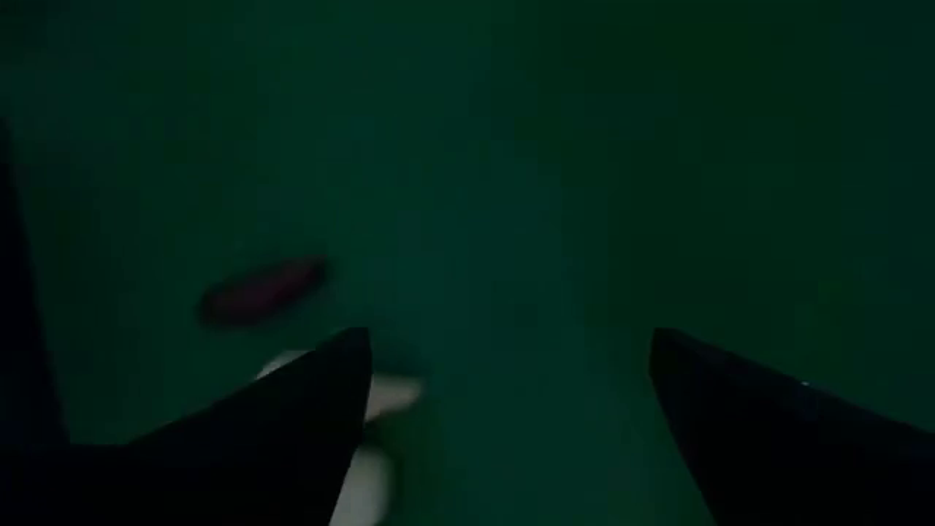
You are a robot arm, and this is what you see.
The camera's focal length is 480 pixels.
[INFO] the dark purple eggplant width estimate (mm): 23
